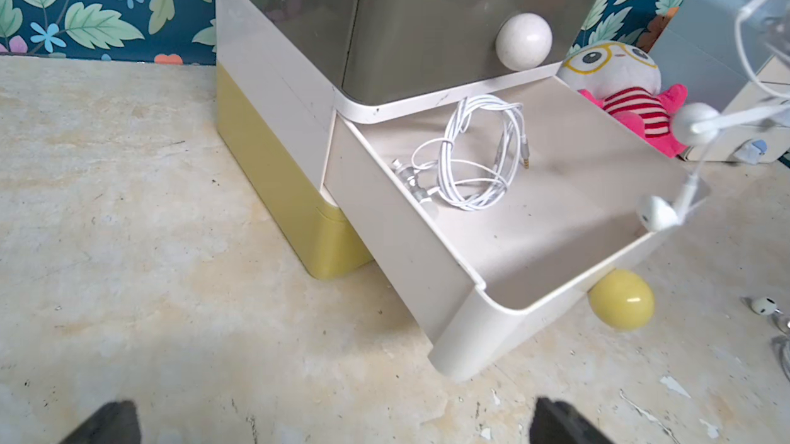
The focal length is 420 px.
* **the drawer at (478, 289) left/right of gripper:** right
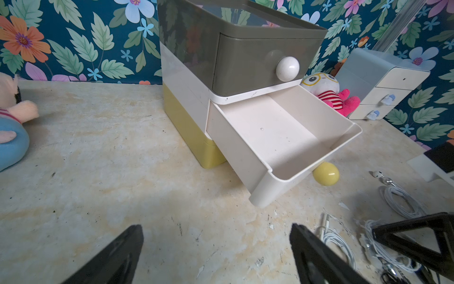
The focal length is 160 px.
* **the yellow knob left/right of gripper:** right
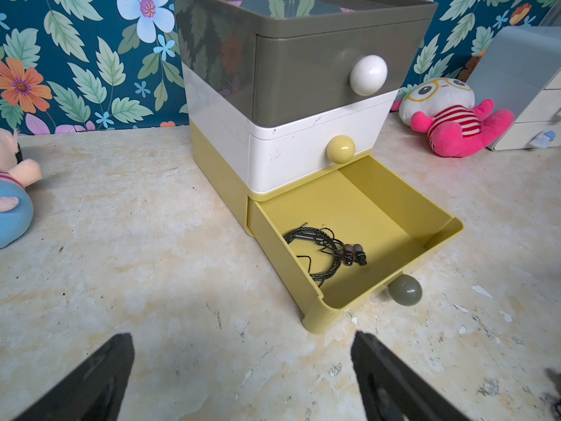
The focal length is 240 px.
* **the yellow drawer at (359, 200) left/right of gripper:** right
